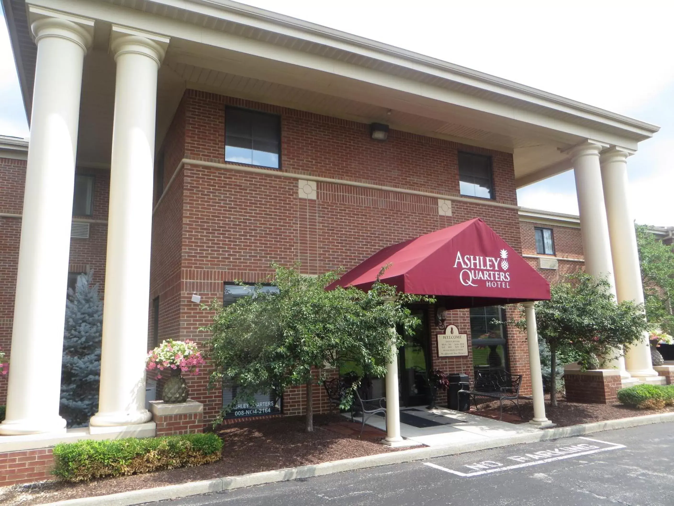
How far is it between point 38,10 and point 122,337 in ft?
17.9

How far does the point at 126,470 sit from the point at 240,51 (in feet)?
24.7

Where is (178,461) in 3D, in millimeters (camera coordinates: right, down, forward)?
(-2209, 2907, 7047)

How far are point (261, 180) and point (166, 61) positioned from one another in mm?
3061

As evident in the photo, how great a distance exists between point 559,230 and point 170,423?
64.4ft

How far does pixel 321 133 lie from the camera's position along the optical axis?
40.6 feet

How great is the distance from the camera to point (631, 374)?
13461mm

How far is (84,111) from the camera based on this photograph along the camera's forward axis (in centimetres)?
1261

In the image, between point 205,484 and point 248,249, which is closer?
point 205,484

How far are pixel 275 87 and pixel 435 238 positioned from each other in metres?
5.03

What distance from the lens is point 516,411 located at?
11258 millimetres

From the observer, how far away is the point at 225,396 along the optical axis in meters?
10.2

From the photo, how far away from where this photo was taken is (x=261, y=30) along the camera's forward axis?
9.76m

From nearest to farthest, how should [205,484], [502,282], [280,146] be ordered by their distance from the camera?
1. [205,484]
2. [502,282]
3. [280,146]

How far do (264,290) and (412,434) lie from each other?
4.13 meters

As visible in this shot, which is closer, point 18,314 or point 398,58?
point 18,314

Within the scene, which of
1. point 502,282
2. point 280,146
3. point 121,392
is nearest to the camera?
point 121,392

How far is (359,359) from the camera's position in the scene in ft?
26.1

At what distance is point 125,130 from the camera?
8.48 metres

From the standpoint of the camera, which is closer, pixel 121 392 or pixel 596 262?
pixel 121 392

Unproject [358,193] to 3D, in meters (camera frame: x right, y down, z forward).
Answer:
(0.53, -1.48, 12.53)

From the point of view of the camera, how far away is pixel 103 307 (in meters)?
11.5

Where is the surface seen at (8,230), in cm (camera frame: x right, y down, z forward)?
(-932, -65, 1430)
